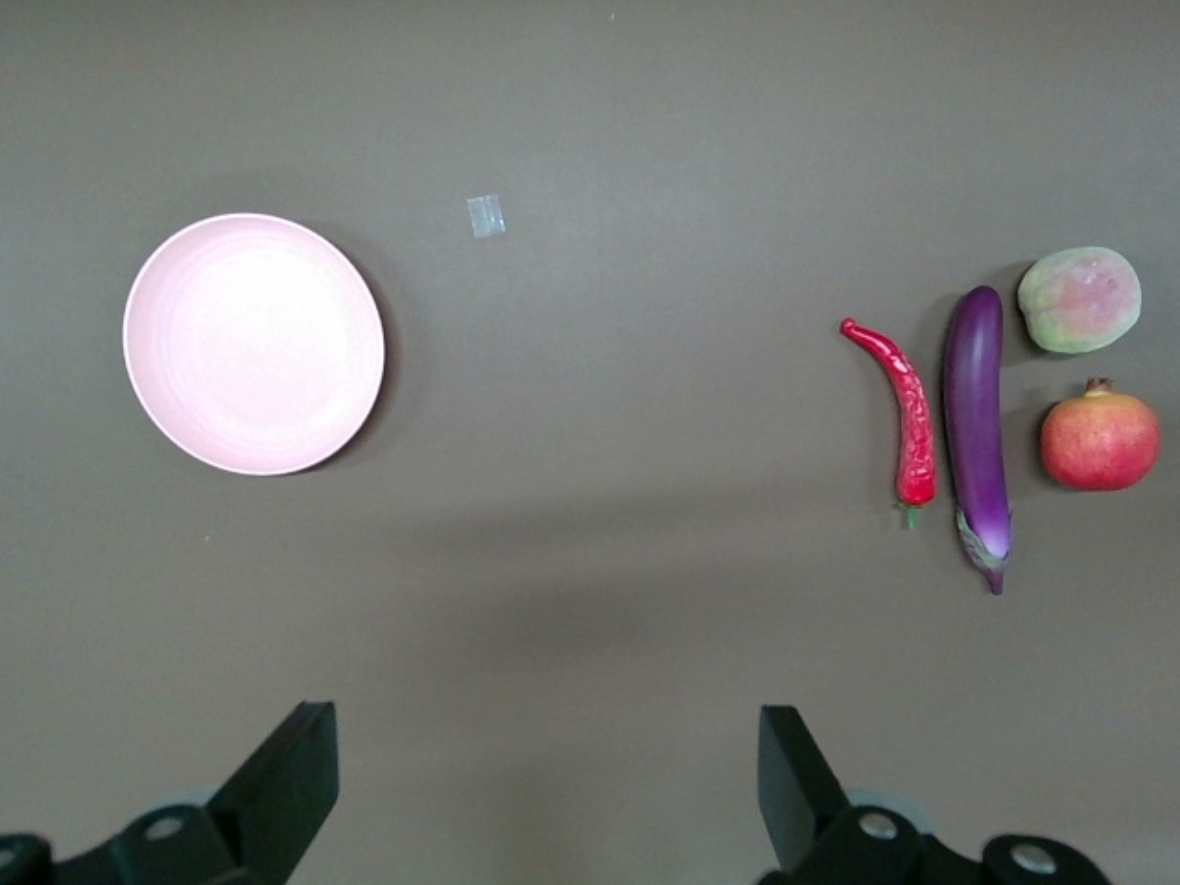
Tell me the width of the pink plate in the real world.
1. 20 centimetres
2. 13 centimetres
1. 20 centimetres
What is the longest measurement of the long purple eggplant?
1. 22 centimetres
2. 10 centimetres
1. 22 centimetres
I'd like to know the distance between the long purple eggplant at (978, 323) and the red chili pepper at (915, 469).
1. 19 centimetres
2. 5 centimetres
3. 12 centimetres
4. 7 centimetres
3. 12 centimetres
